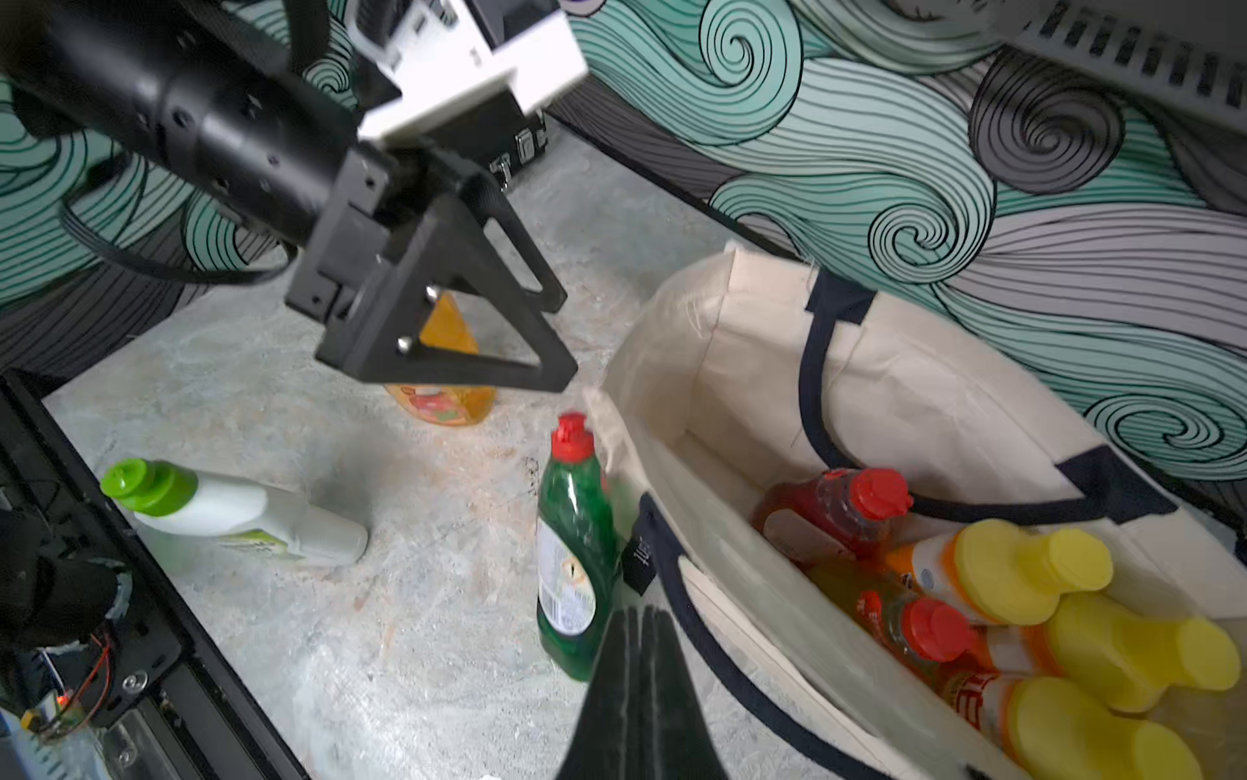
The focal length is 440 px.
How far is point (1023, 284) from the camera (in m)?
0.48
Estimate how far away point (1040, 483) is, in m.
0.26
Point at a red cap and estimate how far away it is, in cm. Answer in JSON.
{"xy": [937, 629], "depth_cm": 24.4}
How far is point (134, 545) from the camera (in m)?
0.42
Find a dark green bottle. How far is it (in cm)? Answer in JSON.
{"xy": [578, 556], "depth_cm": 27.8}
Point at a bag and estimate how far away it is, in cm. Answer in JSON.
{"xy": [777, 375], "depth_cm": 35.2}
